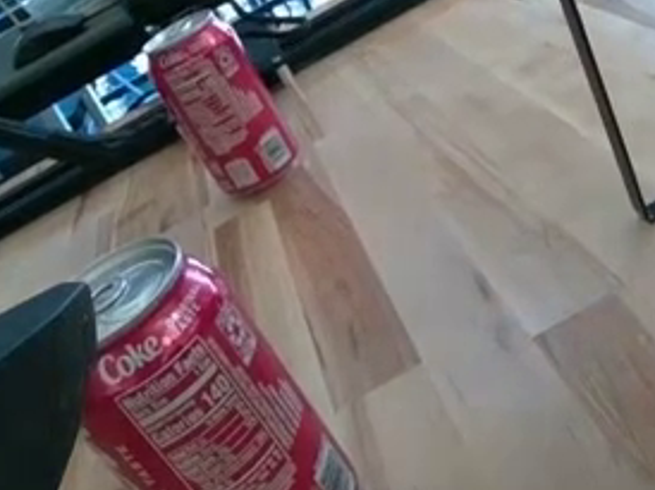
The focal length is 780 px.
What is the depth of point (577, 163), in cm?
40.8
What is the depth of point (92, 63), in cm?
109.4
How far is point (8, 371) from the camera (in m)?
0.080
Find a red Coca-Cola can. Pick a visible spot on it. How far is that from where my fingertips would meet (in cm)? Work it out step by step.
Where the fingertips would meet: pixel (402, 324), depth ≈ 10.9 cm
Red Coca-Cola can: pixel (211, 89), depth ≈ 51.8 cm
Forward = object depth - fingertip depth = 51.8 - 10.9 = 40.9 cm
Right of the fingertips ≈ -8.7 cm
Down from the fingertips ≈ -8.6 cm
Distance = sqrt(forward^2 + right^2 + down^2) = sqrt(40.9^2 + (-8.7)^2 + (-8.6)^2) = 42.7 cm
